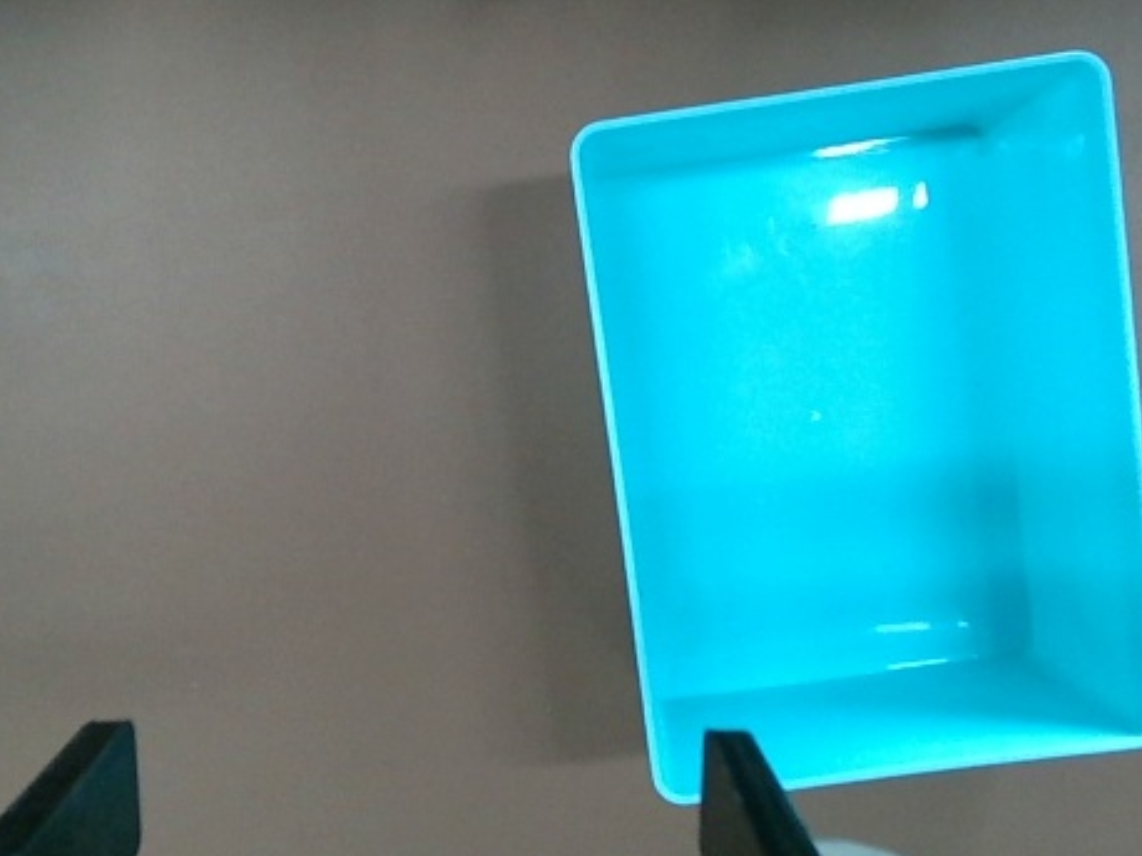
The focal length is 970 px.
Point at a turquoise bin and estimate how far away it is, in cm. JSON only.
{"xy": [864, 294], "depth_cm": 53.3}
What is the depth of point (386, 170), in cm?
53.8
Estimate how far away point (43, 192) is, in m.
0.546
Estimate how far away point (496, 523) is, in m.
0.550
